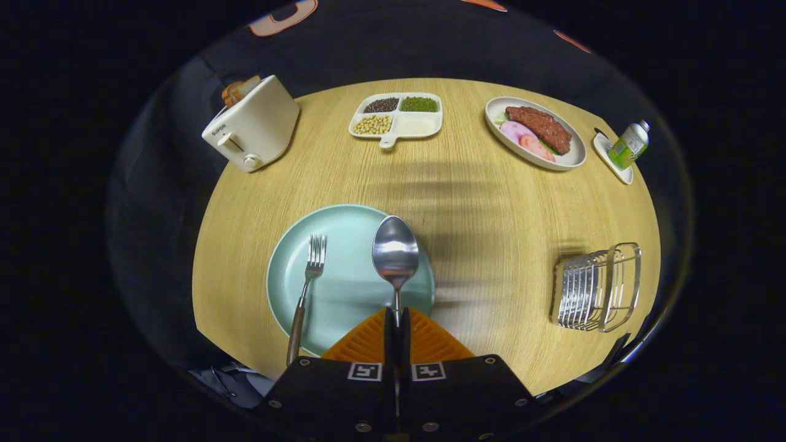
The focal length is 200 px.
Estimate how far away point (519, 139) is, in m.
0.25
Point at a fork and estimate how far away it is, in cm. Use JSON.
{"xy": [317, 240], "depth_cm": 24.4}
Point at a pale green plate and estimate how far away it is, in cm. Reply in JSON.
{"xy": [350, 292], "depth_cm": 22.0}
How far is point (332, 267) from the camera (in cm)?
23.3
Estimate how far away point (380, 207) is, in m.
0.26
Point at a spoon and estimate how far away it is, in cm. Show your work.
Pixel: (394, 249)
Endpoints: (381, 276), (418, 262)
Apparent size = sqrt((418 - 381)^2 + (276 - 262)^2) = 40 px
Physical size: about 3.3 cm
Distance = focal length * physical size / apparent size = 200 * 3.3 / 40 = 16.5 cm
